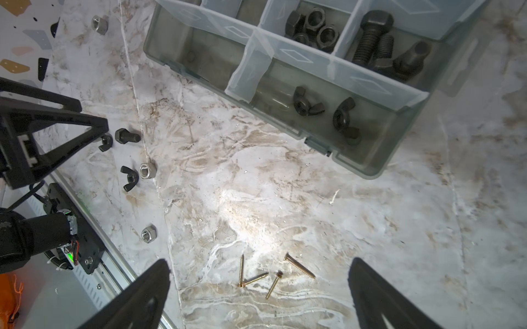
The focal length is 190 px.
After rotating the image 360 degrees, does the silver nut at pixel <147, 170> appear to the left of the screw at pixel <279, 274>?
yes
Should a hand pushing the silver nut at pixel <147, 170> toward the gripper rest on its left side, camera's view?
yes
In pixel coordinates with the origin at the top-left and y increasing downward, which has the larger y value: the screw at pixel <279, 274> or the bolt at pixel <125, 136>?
the screw
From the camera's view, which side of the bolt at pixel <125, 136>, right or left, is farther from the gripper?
left
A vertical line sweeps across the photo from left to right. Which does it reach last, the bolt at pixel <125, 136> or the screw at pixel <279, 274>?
the screw
